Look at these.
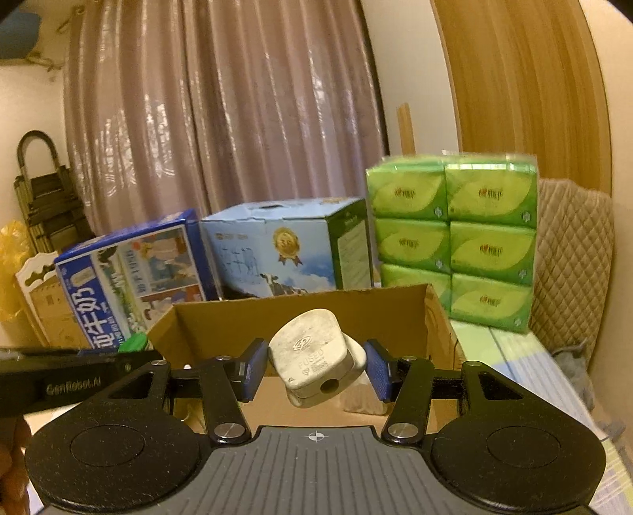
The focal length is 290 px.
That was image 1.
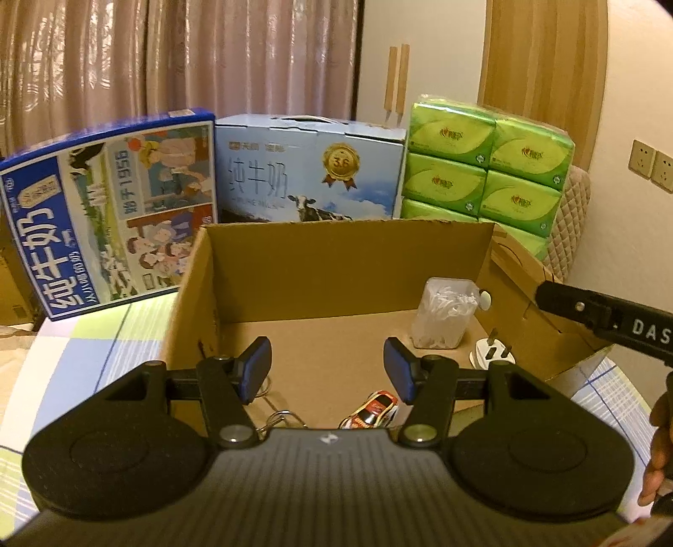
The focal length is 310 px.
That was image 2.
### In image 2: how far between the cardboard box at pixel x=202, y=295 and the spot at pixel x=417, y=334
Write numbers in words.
two hundred twenty-six millimetres

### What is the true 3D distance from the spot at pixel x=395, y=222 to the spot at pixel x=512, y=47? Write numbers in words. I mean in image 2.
five hundred twenty-nine millimetres

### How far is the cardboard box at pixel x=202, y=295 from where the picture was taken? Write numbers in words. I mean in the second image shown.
two hundred forty-one millimetres

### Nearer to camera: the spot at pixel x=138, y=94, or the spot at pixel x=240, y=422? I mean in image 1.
the spot at pixel x=240, y=422

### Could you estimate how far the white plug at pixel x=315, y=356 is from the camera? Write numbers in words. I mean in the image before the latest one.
one hundred twenty-four millimetres

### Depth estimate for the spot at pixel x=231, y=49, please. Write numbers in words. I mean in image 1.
one thousand seventy-five millimetres

